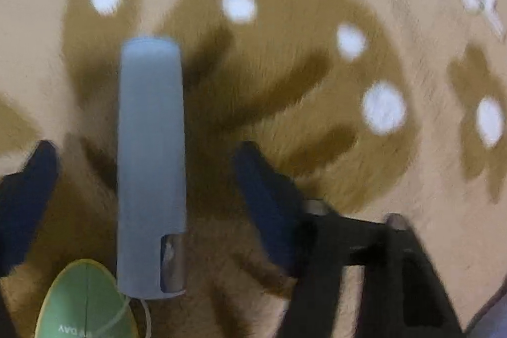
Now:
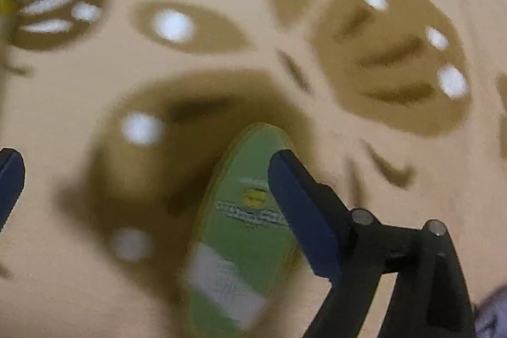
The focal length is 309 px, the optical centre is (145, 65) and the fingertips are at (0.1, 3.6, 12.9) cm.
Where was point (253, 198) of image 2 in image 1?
out of view
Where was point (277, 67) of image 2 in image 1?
[73, 165]
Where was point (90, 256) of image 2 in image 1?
out of view
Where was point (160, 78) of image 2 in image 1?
out of view
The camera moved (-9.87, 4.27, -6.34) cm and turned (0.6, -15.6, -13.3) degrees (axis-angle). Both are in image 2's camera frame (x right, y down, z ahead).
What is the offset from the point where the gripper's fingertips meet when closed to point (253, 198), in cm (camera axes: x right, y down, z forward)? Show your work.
Same point in image 1: out of view, so can't triangulate
Depth by eye ≈ 16.3 cm
Right of the camera ≈ 6.4 cm
Down from the camera ≈ 7.9 cm
From the fingertips = (right, down, depth) - fingertips = (6.4, 7.9, 16.3) - (0.1, 3.6, 12.9) = (6.3, 4.3, 3.4) cm
Between the fingers? no
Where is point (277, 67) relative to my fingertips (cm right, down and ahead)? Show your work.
Same point in image 1: (73, 165)
Lens distortion: too large to triangulate
Depth by eye ≈ 20.6 cm
Right of the camera ≈ 9.4 cm
Down from the camera ≈ 0.1 cm
From the fingertips = (right, down, depth) - fingertips = (9.4, 0.1, 20.6) - (0.1, 3.6, 12.9) = (9.3, -3.5, 7.7) cm
Between the fingers? no
